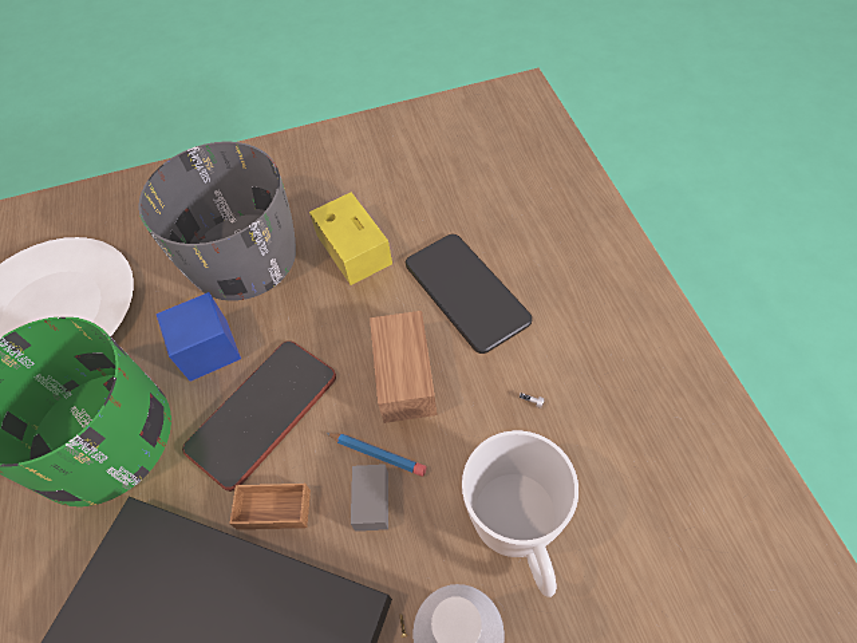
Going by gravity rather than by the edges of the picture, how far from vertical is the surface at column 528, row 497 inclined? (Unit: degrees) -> 90 degrees
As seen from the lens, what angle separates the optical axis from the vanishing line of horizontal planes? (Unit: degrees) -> 57 degrees
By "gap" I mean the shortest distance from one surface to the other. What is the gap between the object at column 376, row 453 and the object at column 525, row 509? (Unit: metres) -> 0.05 m
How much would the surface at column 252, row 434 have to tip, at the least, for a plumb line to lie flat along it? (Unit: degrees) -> 90 degrees
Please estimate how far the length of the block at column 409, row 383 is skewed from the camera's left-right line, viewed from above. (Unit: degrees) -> 83 degrees
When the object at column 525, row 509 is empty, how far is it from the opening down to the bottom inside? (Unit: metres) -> 0.08 m
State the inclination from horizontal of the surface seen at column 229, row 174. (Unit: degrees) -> 86 degrees
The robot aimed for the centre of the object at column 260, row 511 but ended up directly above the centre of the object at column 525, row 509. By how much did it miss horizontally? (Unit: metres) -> 0.22 m
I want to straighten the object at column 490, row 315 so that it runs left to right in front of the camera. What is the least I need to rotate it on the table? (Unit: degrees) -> 57 degrees
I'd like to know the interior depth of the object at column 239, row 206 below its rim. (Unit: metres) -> 0.11 m
